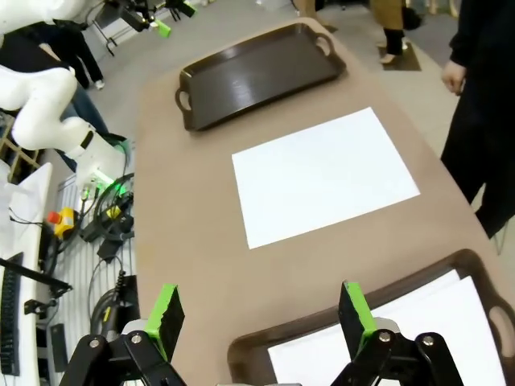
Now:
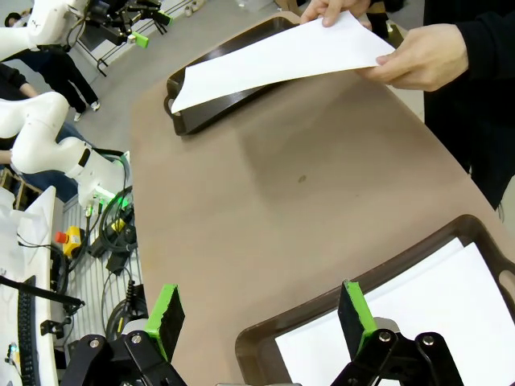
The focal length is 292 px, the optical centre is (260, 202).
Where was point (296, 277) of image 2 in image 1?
[294, 291]
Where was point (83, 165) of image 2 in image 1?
[85, 147]
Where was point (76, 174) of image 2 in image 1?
[77, 155]
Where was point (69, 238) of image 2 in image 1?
[62, 219]
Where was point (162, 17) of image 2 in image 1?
[186, 8]
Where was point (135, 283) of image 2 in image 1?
[126, 273]
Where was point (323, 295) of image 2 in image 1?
[319, 313]
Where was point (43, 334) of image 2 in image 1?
[26, 313]
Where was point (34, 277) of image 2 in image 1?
[22, 253]
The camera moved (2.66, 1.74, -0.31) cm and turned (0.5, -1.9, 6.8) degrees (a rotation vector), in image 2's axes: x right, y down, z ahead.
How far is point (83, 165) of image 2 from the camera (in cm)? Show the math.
In image 1: (85, 147)
Lens distortion: too large to triangulate
Depth by eye ≈ 75.7 cm
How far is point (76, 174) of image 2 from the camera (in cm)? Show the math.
In image 1: (77, 155)
Lens distortion: too large to triangulate
Depth by eye ≈ 75.8 cm
